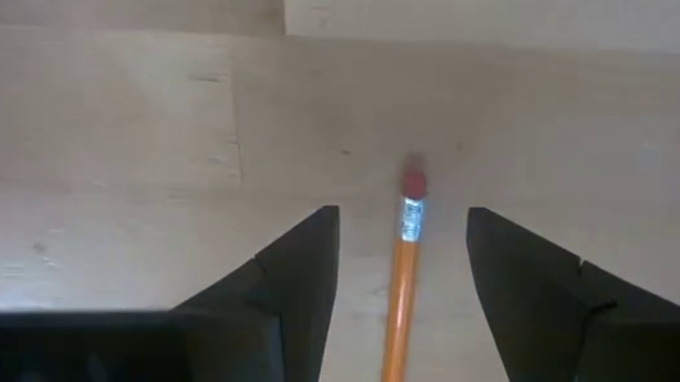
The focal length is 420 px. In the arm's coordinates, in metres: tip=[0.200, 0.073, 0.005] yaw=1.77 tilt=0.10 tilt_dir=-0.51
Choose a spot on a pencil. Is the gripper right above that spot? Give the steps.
Pencil: at (403, 286)
Going straight down, the gripper lands at: (410, 206)
Error right in the image: about -0.001 m
Error up in the image: about -0.026 m
Image right, in the arm's axes = (cos(yaw), sin(yaw)) = (cos(1.77), sin(1.77)) = (-0.198, 0.980)
Image up, in the arm's axes = (-sin(yaw), cos(yaw)) = (-0.980, -0.198)
Move = error right * image right + error up * image up = -0.001 * (-0.198, 0.980) + (-0.026) * (-0.980, -0.198) = (0.026, 0.004) m
Target = tip + move = (0.200, 0.073) + (0.026, 0.004) = (0.226, 0.077) m
Length of the move = sqrt(0.026^2 + 0.004^2) = 0.026 m
Lined up (within 0.02 m)? 0.026 >= 0.02, so no
